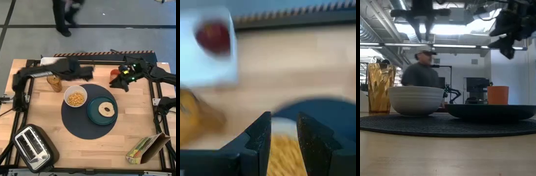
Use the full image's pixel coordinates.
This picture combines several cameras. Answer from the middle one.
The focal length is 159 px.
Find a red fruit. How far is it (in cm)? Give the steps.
Pixel: (214, 36)
Opposite edges: (195, 38), (228, 36)
Apparent size = √((228 − 195)² + (38 − 36)²) = 33 px
Actual size ≈ 6.4 cm
Depth = focal length × actual size ÷ apparent size = 159 × 6.4 ÷ 33 = 30.8 cm
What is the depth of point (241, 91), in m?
0.36
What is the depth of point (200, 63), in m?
0.38
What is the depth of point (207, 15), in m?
0.32
